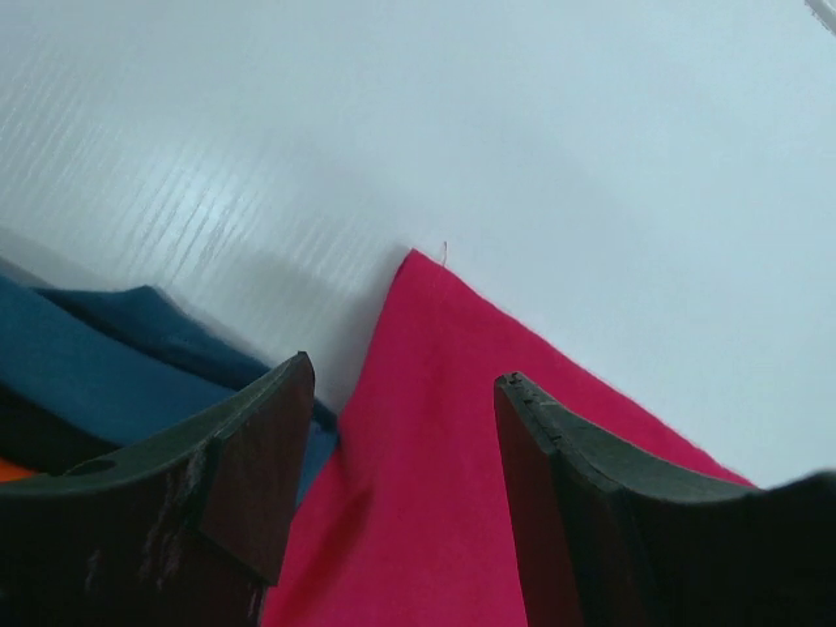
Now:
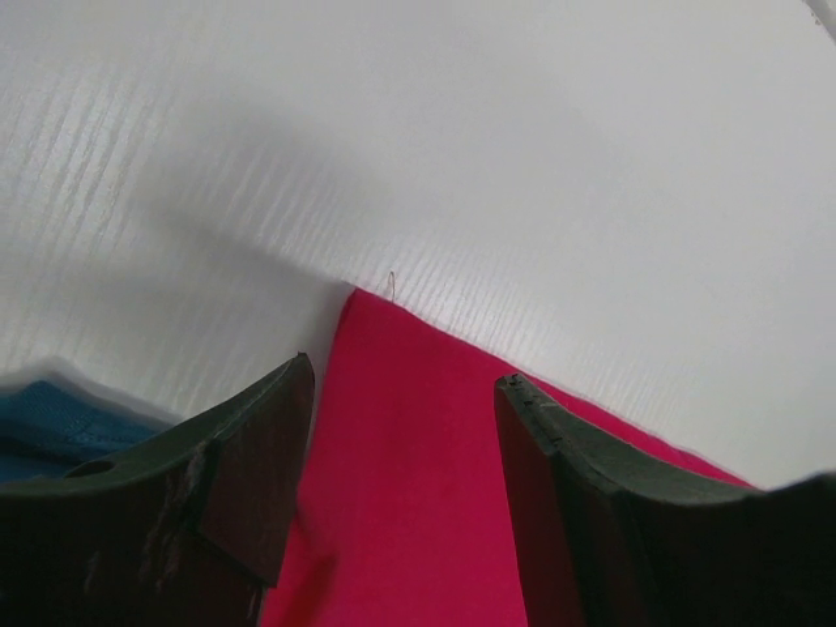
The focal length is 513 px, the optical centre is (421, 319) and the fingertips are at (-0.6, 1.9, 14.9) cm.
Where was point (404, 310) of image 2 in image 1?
[453, 275]
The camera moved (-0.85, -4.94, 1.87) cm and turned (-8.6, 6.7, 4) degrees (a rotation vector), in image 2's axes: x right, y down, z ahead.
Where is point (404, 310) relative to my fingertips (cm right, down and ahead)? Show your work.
Match in image 1: (453, 275)
Lens distortion: small
Without the rotation = (453, 275) rotated by (8.6, -6.7, -4) degrees = (387, 196)
Shift in y = 196 - 310 = -114 px
Pixels from centre = 196 - 319 = -123 px
Depth = (focal length · move down - pixels from centre · move ahead) / shift = (513 · (-4.94) - (-123) · 1.87) / (-114) = (-2534.22 - (-230.01)) / (-114) = -2304.21 / (-114) = 20.2 cm
Right of the camera = (x - centre x) · depth / focal length = (404 - 421) · 20.2 / 513 = -0.7 cm
Down from the camera = (y - centre y) · depth / focal length = (310 - 319) · 20.2 / 513 = -0.4 cm
From the fingertips = (right, down, depth) - fingertips = (-0.7, -0.4, 20.2) - (-0.6, 1.9, 14.9) = (-0.1, -2.3, 5.3) cm
Between the fingers? no
